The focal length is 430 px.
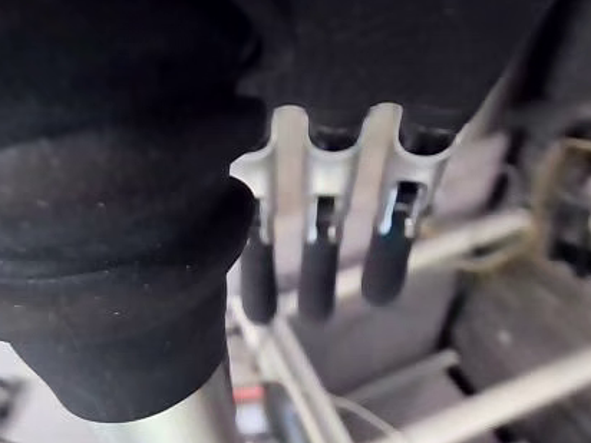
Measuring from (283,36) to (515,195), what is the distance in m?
1.149

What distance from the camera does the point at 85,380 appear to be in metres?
0.083

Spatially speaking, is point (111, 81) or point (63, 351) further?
point (63, 351)

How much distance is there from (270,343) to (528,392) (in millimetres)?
503

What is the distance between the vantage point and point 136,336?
7.9 centimetres

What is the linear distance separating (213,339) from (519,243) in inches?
47.62

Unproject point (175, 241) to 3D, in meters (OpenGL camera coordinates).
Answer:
(-0.019, -0.003, -0.069)

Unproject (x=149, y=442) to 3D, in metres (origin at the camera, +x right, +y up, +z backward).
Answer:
(-0.037, -0.056, -0.104)

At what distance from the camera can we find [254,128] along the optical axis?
69 mm

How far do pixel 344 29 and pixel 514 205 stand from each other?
1.155 m

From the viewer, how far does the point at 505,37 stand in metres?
0.071

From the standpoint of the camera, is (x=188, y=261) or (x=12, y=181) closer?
(x=12, y=181)

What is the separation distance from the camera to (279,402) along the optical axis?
830 millimetres

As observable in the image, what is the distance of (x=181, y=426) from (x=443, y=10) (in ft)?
0.335

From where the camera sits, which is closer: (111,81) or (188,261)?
(111,81)

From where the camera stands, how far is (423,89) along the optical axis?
80 mm

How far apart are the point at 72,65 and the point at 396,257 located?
0.122 metres

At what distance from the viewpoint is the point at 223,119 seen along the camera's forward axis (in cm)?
6.3

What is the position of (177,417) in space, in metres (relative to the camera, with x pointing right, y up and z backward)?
(-0.029, -0.049, -0.102)

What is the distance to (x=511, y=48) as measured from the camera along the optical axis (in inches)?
2.87

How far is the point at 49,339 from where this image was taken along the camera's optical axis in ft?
0.232
